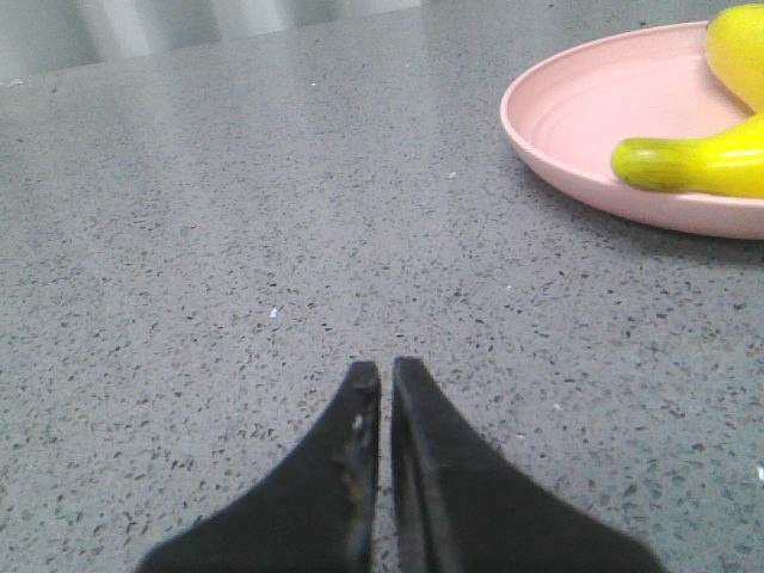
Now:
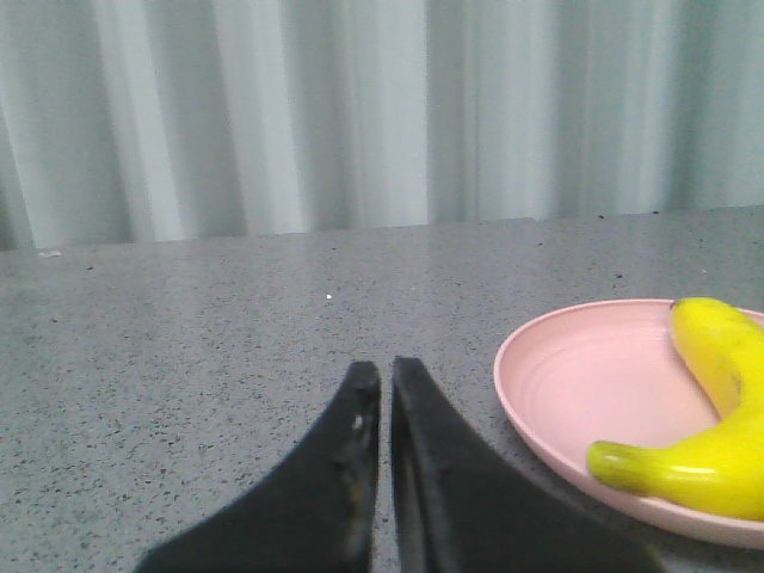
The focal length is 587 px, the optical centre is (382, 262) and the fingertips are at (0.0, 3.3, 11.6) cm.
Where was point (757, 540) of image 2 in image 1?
out of view
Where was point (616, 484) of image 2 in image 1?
[647, 182]
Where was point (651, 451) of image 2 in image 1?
[688, 141]
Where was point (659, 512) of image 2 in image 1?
[698, 209]
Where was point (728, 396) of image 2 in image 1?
out of view
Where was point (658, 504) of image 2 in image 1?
[697, 198]
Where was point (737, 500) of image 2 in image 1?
out of view
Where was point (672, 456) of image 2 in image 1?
[714, 145]
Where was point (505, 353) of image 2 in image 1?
[514, 93]
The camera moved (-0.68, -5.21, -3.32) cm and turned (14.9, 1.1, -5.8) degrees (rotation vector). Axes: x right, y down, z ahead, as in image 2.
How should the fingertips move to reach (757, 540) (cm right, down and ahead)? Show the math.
Same point in image 1: out of view, so can't triangulate
Depth: about 21.3 cm
Right of the camera = (x - centre x) * depth / focal length = (757 - 382) * 21.3 / 587 = 13.6 cm
Down from the camera = (y - centre y) * depth / focal length = (540 - 262) * 21.3 / 587 = 10.1 cm
Offset = (right, down, depth) - fingertips = (13.6, 10.1, 21.3) - (0.0, 3.3, 11.6) = (13.6, 6.8, 9.7) cm
Between the fingers? no
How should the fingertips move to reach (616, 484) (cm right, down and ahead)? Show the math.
Same point in image 1: (647, 182)
Lens distortion: small
With the camera's turn undone = (647, 182) rotated by (-14.9, -1.1, 5.8) degrees = (634, 362)
Parallax in y = 362 - 484 = -122 px
Pixels from centre = 362 - 262 = 100 px
Depth = (focal length * move down - pixels from centre * move ahead) / parallax = (587 * (-5.21) - 100 * (-3.32)) / (-122) = (-3058.27 - (-332)) / (-122) = -2726.27 / (-122) = 22.3 cm
Right of the camera: about 8.8 cm
Down from the camera: about 8.3 cm
Offset = (right, down, depth) - fingertips = (8.8, 8.3, 22.3) - (0.0, 3.3, 11.6) = (8.8, 5.0, 10.7) cm
Between the fingers? no
